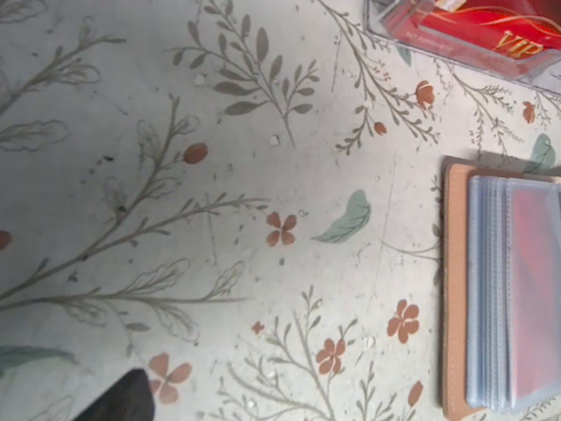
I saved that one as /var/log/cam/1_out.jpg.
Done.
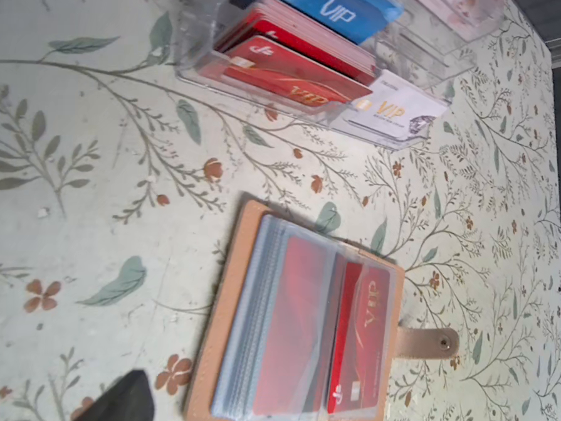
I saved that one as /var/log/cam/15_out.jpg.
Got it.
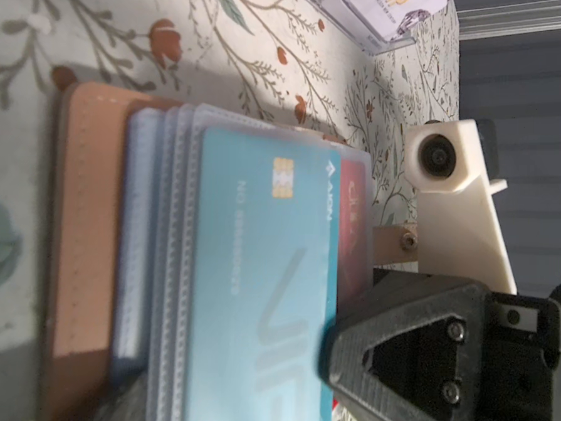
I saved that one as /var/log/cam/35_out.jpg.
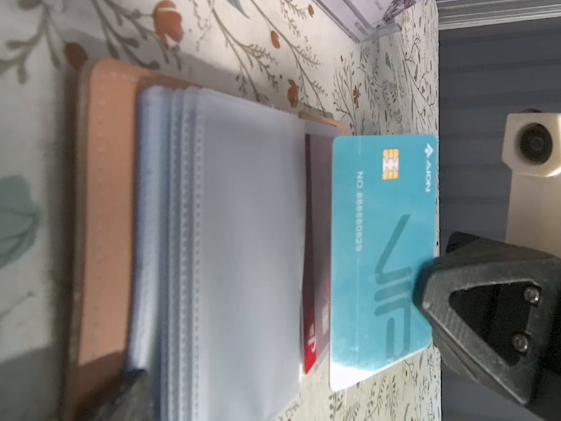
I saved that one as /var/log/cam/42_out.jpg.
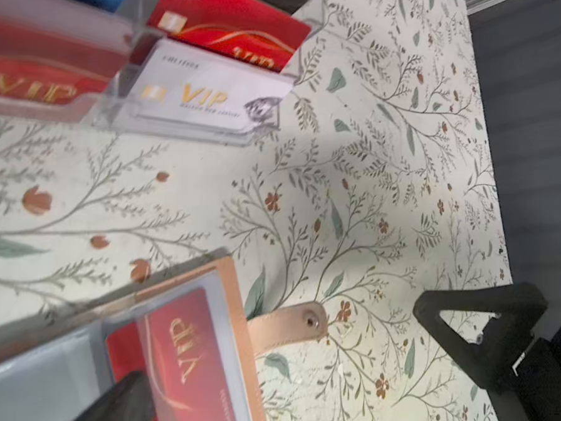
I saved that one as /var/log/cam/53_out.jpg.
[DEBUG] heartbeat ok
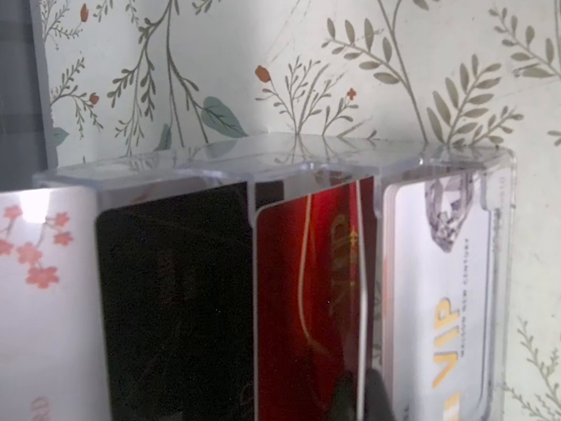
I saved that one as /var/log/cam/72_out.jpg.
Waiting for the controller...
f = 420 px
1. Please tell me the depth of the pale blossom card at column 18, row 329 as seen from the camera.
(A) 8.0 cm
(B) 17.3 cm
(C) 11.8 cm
C
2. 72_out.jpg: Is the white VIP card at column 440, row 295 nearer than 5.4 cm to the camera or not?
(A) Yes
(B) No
B
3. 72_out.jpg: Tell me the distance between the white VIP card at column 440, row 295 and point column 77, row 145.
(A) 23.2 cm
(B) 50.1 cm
A
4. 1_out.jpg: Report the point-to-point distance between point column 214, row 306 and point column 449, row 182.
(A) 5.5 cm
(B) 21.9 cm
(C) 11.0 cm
C
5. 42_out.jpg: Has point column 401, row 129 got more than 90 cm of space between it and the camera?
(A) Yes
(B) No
B
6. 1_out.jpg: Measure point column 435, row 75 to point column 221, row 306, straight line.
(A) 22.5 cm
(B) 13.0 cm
B
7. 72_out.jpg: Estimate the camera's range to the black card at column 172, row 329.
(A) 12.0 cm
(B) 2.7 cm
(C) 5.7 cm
A
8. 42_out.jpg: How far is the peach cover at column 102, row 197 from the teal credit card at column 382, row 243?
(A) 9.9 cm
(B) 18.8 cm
A
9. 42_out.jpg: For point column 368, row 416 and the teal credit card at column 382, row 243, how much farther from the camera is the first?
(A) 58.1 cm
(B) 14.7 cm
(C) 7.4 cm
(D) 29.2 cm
B
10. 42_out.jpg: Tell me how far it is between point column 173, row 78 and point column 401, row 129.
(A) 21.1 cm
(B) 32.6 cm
B
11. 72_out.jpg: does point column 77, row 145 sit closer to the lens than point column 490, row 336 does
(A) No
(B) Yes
A
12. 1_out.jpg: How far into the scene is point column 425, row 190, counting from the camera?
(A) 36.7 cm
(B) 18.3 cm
B
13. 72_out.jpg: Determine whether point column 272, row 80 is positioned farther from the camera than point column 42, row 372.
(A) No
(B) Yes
B
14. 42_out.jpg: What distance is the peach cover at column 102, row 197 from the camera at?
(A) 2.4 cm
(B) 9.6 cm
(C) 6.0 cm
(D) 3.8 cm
B
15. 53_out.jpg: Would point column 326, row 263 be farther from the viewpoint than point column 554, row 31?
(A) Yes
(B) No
B
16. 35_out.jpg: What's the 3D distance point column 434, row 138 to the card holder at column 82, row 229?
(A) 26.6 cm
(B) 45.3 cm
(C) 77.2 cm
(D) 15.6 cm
D
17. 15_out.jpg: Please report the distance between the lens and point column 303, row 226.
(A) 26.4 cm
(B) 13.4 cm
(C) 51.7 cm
A
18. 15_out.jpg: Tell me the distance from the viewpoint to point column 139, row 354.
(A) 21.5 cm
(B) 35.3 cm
A
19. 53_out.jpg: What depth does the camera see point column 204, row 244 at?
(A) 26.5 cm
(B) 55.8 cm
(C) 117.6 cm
A
